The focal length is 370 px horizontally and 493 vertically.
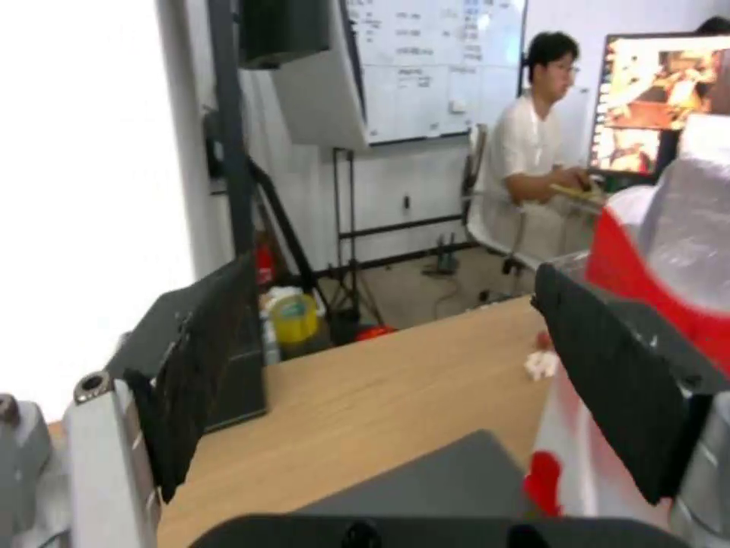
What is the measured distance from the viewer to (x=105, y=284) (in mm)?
554

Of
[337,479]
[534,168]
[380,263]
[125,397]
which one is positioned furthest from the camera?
[380,263]

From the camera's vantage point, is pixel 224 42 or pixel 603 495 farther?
pixel 224 42

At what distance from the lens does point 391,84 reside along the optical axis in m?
2.704

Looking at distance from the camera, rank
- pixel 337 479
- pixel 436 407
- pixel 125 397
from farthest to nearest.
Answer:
1. pixel 436 407
2. pixel 337 479
3. pixel 125 397

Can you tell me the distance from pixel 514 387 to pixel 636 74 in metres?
1.111

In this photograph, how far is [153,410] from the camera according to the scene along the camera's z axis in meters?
0.078

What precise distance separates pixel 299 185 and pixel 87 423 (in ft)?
9.125

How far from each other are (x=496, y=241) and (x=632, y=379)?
218.0 cm

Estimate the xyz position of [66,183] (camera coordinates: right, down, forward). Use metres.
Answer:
(-0.417, -0.095, 0.509)

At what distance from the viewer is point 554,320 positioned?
11.6 centimetres

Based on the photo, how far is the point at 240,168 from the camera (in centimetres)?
69.0

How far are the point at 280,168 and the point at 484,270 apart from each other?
1.687 m

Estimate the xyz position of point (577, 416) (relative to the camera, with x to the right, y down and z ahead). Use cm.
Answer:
(19.3, 9.7, 33.4)

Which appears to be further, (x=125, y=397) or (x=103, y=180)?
(x=103, y=180)

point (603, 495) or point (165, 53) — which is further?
point (165, 53)

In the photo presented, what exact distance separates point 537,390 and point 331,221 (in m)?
2.412

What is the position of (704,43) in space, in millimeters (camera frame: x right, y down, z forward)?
(1040, -531, 1126)

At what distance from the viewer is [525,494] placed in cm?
45.6

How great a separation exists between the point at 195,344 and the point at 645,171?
1594 mm

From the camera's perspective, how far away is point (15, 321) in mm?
523

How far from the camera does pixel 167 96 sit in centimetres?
53.4

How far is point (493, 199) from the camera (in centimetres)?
212.5
